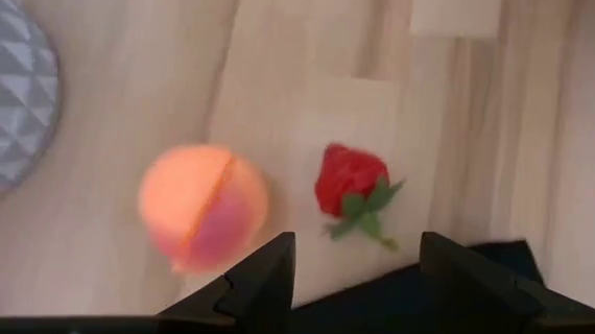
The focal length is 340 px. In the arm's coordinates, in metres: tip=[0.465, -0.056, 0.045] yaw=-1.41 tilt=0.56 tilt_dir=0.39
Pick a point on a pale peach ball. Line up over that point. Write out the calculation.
Pale peach ball: at (204, 206)
Spot straight below the gripper: (369, 246)
Gap right in the picture ≈ -0.056 m
Gap up in the picture ≈ 0.013 m
Picture right, in the arm's axes = (cos(yaw), sin(yaw)) = (cos(-1.41), sin(-1.41)) = (0.160, -0.987)
Picture up, in the arm's axes = (-sin(yaw), cos(yaw)) = (0.987, 0.160)
Move = gap right × picture right + gap up × picture up = -0.056 × (0.160, -0.987) + 0.013 × (0.987, 0.160) = (0.004, 0.057) m
New position = tip + move = (0.465, -0.056) + (0.004, 0.057) = (0.469, 0.001) m
Length of the move = √(0.004² + 0.057²) = 0.057 m
Lined up to begin with (within 0.02 m)? 0.057 ≥ 0.02, so no
